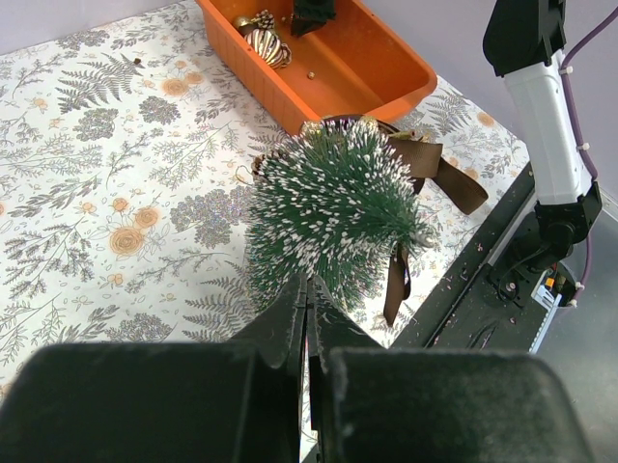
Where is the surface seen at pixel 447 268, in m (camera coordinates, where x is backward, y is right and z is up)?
(-0.586, 0.214, -0.053)

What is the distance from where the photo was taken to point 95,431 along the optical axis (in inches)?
1.16

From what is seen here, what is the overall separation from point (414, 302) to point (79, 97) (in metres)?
0.58

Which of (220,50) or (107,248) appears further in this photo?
(220,50)

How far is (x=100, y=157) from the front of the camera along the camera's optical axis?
52.1 centimetres

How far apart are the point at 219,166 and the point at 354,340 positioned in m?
0.52

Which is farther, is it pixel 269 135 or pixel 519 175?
pixel 519 175

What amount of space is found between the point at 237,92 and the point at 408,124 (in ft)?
1.08

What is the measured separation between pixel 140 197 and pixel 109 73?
0.24 metres

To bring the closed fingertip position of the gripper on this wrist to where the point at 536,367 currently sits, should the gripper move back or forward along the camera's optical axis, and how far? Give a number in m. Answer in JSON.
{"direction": "back", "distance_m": 0.116}

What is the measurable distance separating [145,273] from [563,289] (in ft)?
2.12

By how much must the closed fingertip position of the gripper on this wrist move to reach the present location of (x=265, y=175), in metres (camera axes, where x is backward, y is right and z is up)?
(-0.034, -0.020, 0.048)

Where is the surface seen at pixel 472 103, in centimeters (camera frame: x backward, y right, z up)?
(-81.4, 35.4, 28.7)

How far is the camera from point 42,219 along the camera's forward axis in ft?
1.51

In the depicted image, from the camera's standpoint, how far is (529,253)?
1.942ft

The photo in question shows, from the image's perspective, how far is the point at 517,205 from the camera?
70.3cm

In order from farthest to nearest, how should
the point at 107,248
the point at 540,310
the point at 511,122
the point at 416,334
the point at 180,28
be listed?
the point at 511,122
the point at 180,28
the point at 540,310
the point at 416,334
the point at 107,248

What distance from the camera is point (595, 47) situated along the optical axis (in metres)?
0.65

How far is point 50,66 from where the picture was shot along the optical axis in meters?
0.57

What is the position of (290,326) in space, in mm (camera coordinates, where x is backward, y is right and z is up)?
(-94, -5, -23)

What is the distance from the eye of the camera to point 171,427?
0.118 feet

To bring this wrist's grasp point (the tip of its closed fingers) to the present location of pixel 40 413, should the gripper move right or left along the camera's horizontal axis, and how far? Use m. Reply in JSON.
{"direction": "left", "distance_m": 0.020}

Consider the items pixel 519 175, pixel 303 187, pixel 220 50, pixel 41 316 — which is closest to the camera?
pixel 303 187

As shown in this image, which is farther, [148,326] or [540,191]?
[540,191]

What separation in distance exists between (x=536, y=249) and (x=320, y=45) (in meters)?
0.55

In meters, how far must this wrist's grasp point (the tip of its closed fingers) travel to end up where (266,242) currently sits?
0.03

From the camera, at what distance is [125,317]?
0.43 meters
